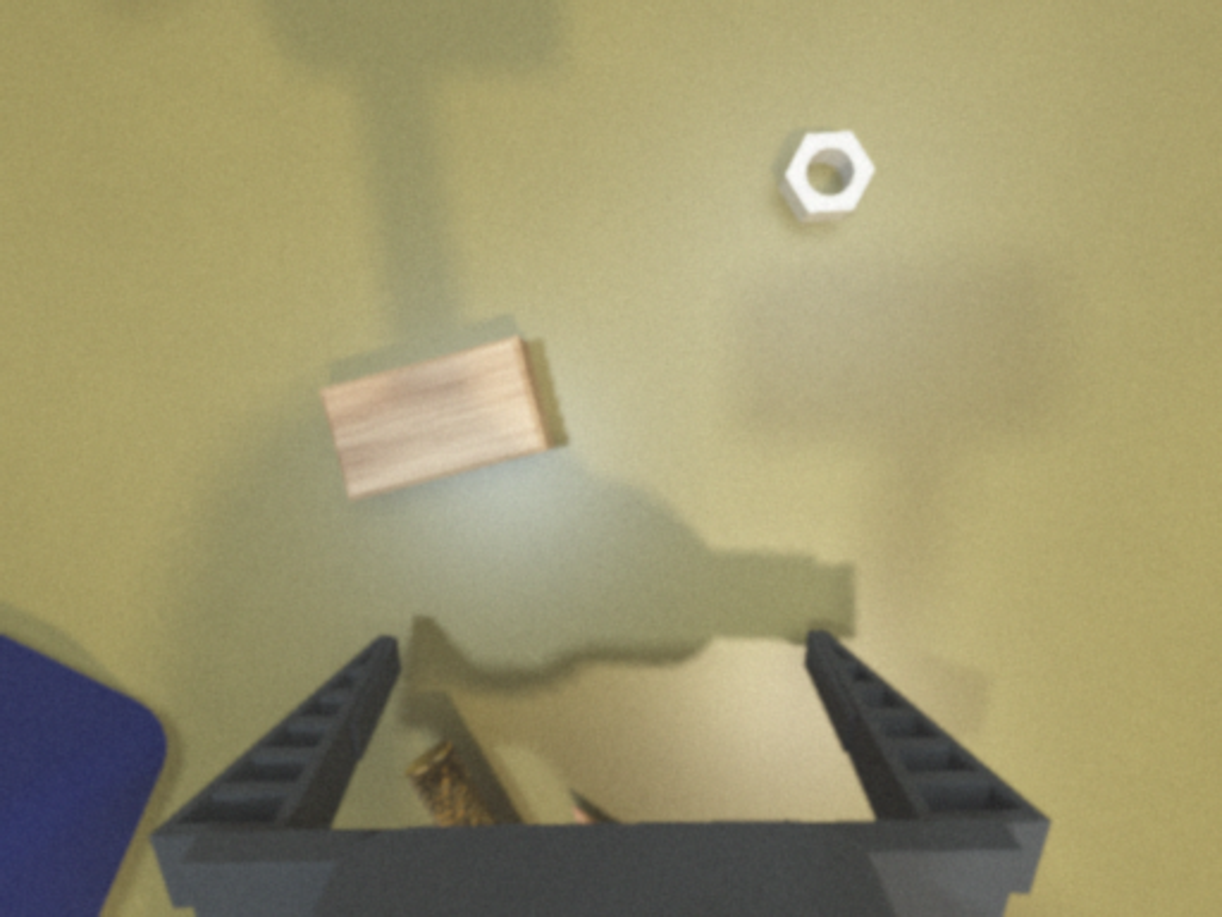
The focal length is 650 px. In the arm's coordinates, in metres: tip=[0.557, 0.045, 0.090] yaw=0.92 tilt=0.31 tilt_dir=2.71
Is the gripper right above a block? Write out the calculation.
Block: at (437, 419)
Where the gripper would land: (606, 635)
Error right in the picture ≈ -0.034 m
Error up in the picture ≈ 0.052 m
Picture right, in the arm's axes = (cos(yaw), sin(yaw)) = (cos(0.92), sin(0.92)) = (0.606, 0.796)
Picture up, in the arm's axes = (-sin(yaw), cos(yaw)) = (-0.796, 0.606)
Move = error right · picture right + error up · picture up = -0.034 · (0.606, 0.796) + 0.052 · (-0.796, 0.606) = (-0.062, 0.004) m
New position = tip + move = (0.557, 0.045) + (-0.062, 0.004) = (0.495, 0.049) m
Distance to move = √((-0.062)² + 0.004²) = 0.062 m
Lined up (within 0.02 m)? 0.062 ≥ 0.02, so no
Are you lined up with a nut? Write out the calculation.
Nut: at (841, 161)
Where the gripper would land: (606, 635)
Error right in the picture ≈ 0.053 m
Error up in the picture ≈ 0.108 m
Picture right, in the arm's axes = (cos(yaw), sin(yaw)) = (cos(0.92), sin(0.92)) = (0.606, 0.796)
Picture up, in the arm's axes = (-sin(yaw), cos(yaw)) = (-0.796, 0.606)
Move = error right · picture right + error up · picture up = 0.053 · (0.606, 0.796) + 0.108 · (-0.796, 0.606) = (-0.054, 0.108) m
New position = tip + move = (0.557, 0.045) + (-0.054, 0.108) = (0.503, 0.153) m
Distance to move = √((-0.054)² + 0.108²) = 0.121 m
Lined up (within 0.02 m)? 0.121 ≥ 0.02, so no
